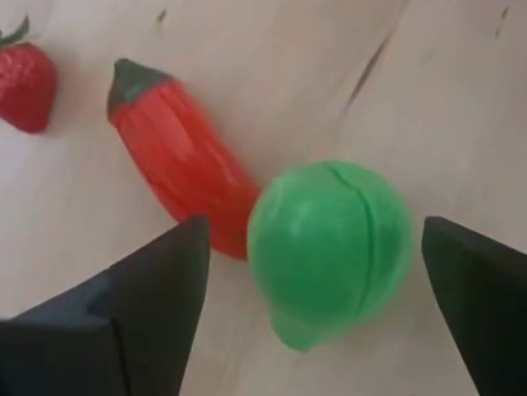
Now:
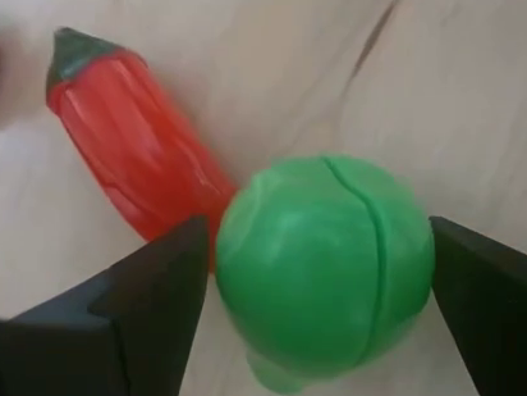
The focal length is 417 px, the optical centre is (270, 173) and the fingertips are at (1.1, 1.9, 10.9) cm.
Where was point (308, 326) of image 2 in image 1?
[318, 289]
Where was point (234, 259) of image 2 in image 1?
[259, 240]
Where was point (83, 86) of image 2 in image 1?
[138, 108]
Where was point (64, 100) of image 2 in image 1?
[123, 119]
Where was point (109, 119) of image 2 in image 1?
[157, 134]
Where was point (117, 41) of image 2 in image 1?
[165, 70]
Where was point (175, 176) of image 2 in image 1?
[210, 177]
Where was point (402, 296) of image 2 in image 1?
[386, 263]
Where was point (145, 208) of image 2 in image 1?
[184, 202]
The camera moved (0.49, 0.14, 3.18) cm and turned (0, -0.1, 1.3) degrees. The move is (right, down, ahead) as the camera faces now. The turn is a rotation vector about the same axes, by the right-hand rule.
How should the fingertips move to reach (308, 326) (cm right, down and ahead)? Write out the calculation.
In image 1: (318, 289)
Lens distortion: small
With the camera's turn undone = (318, 289) rotated by (0, 0.1, -1.3) degrees = (321, 288)
Shift in y = 288 - 326 = -38 px
Pixels from centre = 288 - 173 = 115 px
Depth = (focal length · move down - pixels from centre · move ahead) / shift = (417 · 0.14 - 115 · 3.18) / (-38) = (58.38 - 365.7) / (-38) = -307.32 / (-38) = 8.1 cm
Right of the camera = (x - centre x) · depth / focal length = (308 - 270) · 8.1 / 417 = 0.7 cm
Down from the camera = (y - centre y) · depth / focal length = (326 - 173) · 8.1 / 417 = 3.0 cm
From the fingertips = (right, down, depth) - fingertips = (0.7, 3.0, 8.1) - (1.1, 1.9, 10.9) = (-0.4, 1.1, -2.8) cm
If I closed now, would that point be between the fingertips? maybe
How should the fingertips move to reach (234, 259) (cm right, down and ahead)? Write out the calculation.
In image 1: (259, 240)
Lens distortion: small
With the camera's turn undone = (259, 240) rotated by (0, 0.1, -1.3) degrees = (261, 240)
Shift in x = 261 - 234 = 27 px
Pixels from centre = 261 - 270 = -9 px
Depth = (focal length · move right - pixels from centre · move ahead) / shift = (417 · 0.49 - (-9) · 3.18) / 27 = (204.33 - (-28.62)) / 27 = 232.95 / 27 = 8.6 cm
Right of the camera = (x - centre x) · depth / focal length = (234 - 270) · 8.6 / 417 = -0.7 cm
Down from the camera = (y - centre y) · depth / focal length = (259 - 173) · 8.6 / 417 = 1.8 cm
From the fingertips = (right, down, depth) - fingertips = (-0.7, 1.8, 8.6) - (1.1, 1.9, 10.9) = (-1.8, -0.1, -2.3) cm
If I closed now, would that point be between the fingertips? yes
